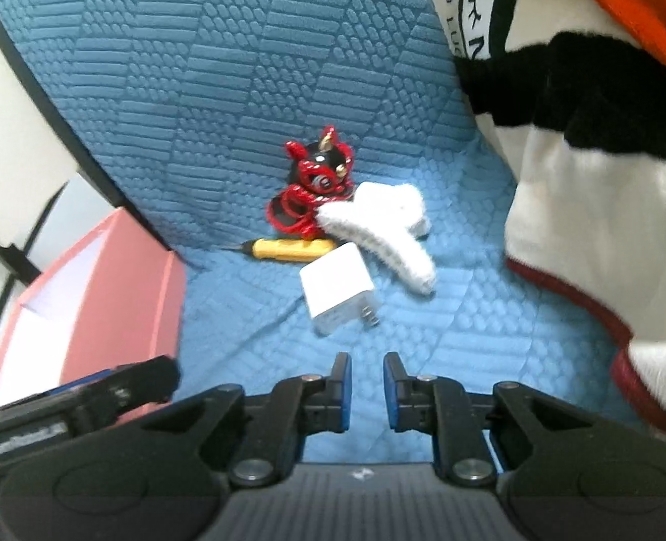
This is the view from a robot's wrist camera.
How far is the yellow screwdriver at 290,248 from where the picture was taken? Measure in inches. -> 13.4
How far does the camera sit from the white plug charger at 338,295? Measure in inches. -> 10.1
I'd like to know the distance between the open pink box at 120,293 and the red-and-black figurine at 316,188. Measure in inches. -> 7.9
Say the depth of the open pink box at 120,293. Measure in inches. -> 12.1
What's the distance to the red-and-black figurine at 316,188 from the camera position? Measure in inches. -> 11.7
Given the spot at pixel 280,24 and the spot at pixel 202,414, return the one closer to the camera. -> spot at pixel 202,414
